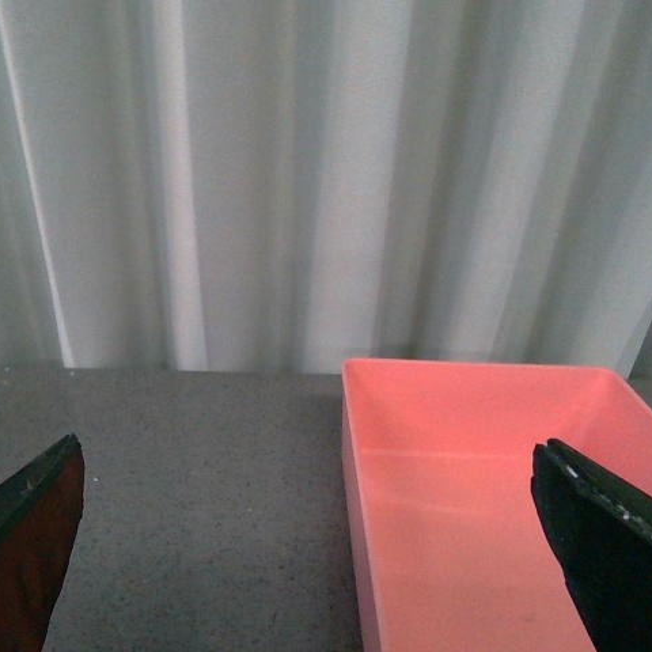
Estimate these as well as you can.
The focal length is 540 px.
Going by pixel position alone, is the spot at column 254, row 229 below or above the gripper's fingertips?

Above

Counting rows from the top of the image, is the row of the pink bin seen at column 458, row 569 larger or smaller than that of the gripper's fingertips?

Larger

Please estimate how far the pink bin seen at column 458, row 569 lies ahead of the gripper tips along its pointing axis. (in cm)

19.9 centimetres

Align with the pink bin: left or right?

Right

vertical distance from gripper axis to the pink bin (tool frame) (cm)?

Down by 30.6 centimetres

